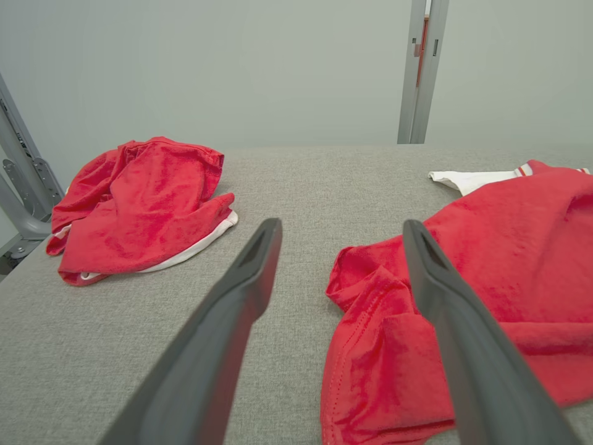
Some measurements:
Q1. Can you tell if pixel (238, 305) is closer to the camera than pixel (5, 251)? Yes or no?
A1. yes

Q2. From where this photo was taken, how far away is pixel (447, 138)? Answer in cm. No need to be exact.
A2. 76 centimeters

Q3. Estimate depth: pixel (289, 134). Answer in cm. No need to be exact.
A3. 79 centimeters

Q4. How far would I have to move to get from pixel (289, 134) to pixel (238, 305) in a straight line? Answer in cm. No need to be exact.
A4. 76 centimeters

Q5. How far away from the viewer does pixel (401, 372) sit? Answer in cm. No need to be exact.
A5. 16 centimeters

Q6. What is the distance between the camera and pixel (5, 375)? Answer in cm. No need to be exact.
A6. 21 centimeters

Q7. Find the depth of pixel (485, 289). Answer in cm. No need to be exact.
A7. 19 centimeters

